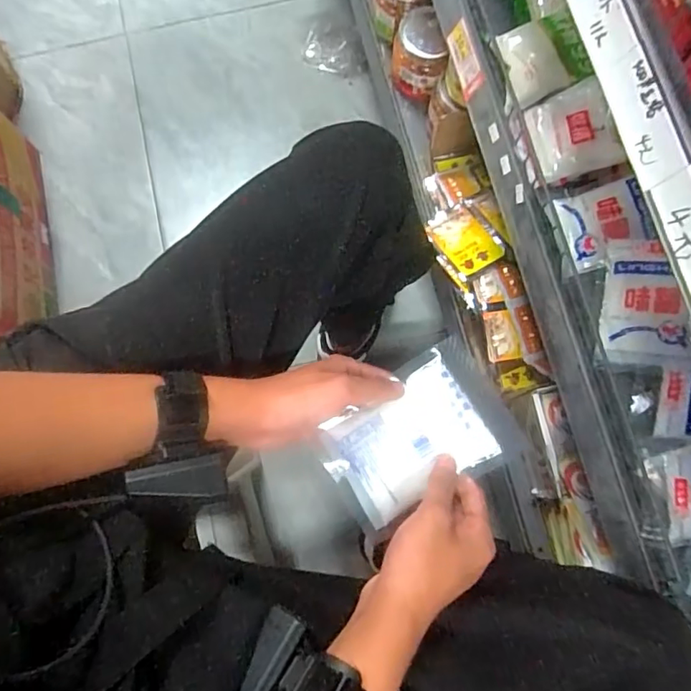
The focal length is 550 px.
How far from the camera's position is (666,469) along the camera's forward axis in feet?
1.730

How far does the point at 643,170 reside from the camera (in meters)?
0.383

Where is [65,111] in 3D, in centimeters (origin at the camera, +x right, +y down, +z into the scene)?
(-60.2, -50.3, 118.5)

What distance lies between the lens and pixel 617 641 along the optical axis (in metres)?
0.431

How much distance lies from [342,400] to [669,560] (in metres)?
0.356

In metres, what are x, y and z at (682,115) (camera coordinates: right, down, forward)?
(0.218, -0.150, 0.358)

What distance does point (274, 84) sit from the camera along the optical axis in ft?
3.847

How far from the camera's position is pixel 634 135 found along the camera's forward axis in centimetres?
38.4

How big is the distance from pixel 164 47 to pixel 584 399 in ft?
3.673

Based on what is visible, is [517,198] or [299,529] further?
[299,529]

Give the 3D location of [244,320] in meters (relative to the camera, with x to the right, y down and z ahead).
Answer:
(-0.100, -0.024, 0.546)

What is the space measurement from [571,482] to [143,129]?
1.054 m

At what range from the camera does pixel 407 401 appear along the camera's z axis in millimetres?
472

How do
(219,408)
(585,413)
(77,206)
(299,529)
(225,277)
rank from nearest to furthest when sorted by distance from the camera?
(219,408) → (225,277) → (585,413) → (299,529) → (77,206)

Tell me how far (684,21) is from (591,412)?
0.359 meters

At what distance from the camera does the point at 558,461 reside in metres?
0.713

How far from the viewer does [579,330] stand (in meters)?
0.583

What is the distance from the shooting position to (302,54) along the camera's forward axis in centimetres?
118.0

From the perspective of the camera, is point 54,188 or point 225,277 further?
point 54,188

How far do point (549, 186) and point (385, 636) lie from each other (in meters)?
0.492

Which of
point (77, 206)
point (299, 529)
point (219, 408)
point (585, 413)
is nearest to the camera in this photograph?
point (219, 408)

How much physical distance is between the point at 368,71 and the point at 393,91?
0.254 metres

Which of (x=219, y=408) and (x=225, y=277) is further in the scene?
(x=225, y=277)
